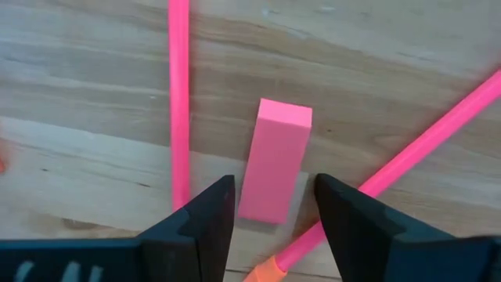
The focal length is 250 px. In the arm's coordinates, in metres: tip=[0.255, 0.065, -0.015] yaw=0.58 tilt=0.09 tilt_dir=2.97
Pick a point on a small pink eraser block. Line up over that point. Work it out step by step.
Small pink eraser block: at (282, 129)
Going straight down, the gripper lands at: (280, 184)
Offset right in the picture ≈ 0.000 m
Offset up in the picture ≈ 0.027 m
Picture right, in the arm's axes = (cos(yaw), sin(yaw)) = (cos(0.58), sin(0.58)) = (0.836, 0.548)
Picture up, in the arm's axes = (-sin(yaw), cos(yaw)) = (-0.548, 0.836)
Move = offset right * picture right + offset up * picture up = 0.000 * (0.836, 0.548) + 0.027 * (-0.548, 0.836) = (-0.015, 0.023) m
New position = tip + move = (0.255, 0.065) + (-0.015, 0.023) = (0.240, 0.088) m
Length of the move = sqrt((-0.015)^2 + 0.023^2) = 0.027 m
Lined up before moving (within 0.02 m)? 0.027 >= 0.02, so no
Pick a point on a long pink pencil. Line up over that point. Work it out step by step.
Long pink pencil: at (270, 271)
Going straight down, the gripper lands at: (280, 184)
Offset right in the picture ≈ -0.004 m
Offset up in the picture ≈ -0.038 m
Picture right, in the arm's axes = (cos(yaw), sin(yaw)) = (cos(0.58), sin(0.58)) = (0.836, 0.548)
Picture up, in the arm's axes = (-sin(yaw), cos(yaw)) = (-0.548, 0.836)
Move = offset right * picture right + offset up * picture up = -0.004 * (0.836, 0.548) + (-0.038) * (-0.548, 0.836) = (0.017, -0.034) m
New position = tip + move = (0.255, 0.065) + (0.017, -0.034) = (0.272, 0.031) m
Length of the move = sqrt(0.017^2 + (-0.034)^2) = 0.038 m
Lined up before moving (within 0.02 m)? 0.038 >= 0.02, so no
